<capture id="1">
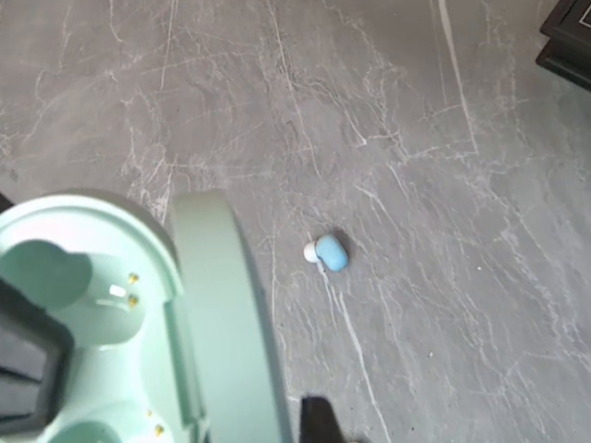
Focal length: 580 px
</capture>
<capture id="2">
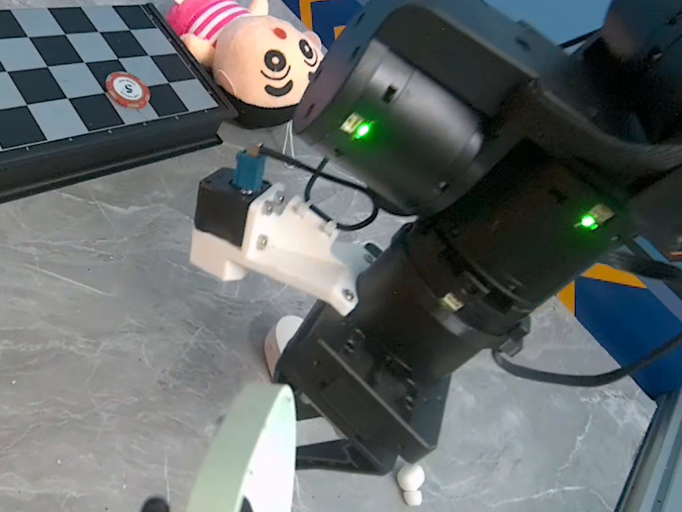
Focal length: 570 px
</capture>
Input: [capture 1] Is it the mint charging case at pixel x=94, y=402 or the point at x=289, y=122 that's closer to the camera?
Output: The mint charging case at pixel x=94, y=402.
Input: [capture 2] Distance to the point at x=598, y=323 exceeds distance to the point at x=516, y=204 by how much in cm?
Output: 55.5 centimetres.
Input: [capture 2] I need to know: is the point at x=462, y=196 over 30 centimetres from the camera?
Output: No.
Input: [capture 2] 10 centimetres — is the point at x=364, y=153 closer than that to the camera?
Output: No.
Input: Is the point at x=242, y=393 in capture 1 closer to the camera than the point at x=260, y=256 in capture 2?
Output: Yes.
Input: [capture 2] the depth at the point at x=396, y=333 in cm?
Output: 26.3 centimetres.
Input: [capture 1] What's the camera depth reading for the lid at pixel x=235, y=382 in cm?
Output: 7.2 centimetres.
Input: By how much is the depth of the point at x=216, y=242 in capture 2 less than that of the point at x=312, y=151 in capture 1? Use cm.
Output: 10.5 centimetres.
